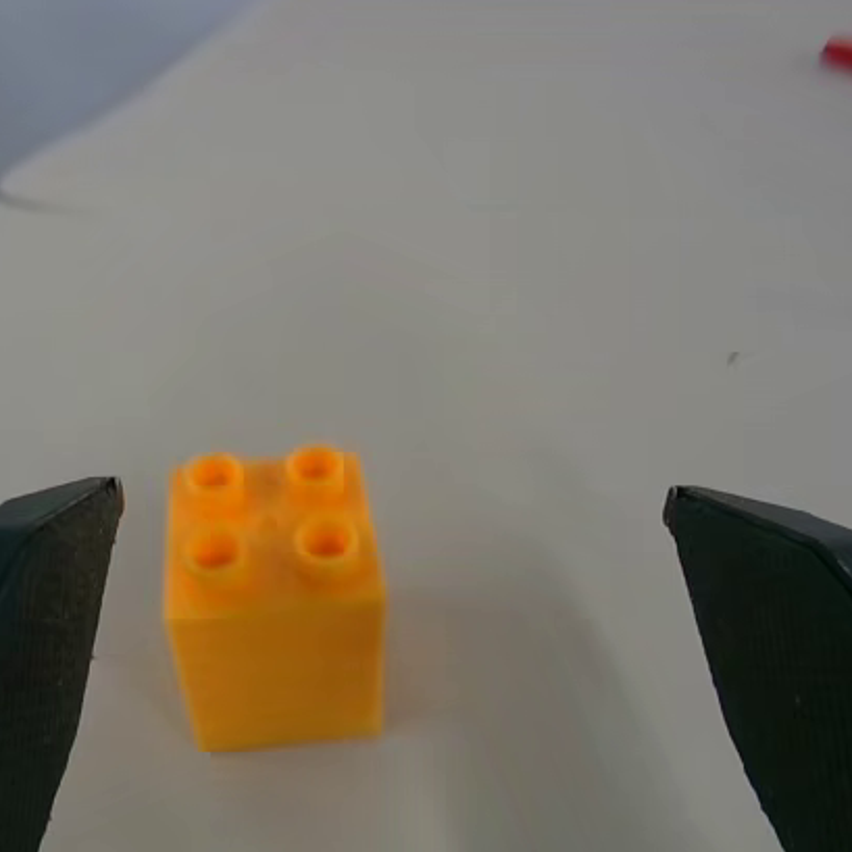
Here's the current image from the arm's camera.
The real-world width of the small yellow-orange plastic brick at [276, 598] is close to 1 in.
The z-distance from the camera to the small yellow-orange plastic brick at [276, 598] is 4 in.
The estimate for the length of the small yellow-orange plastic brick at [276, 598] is 2 in.
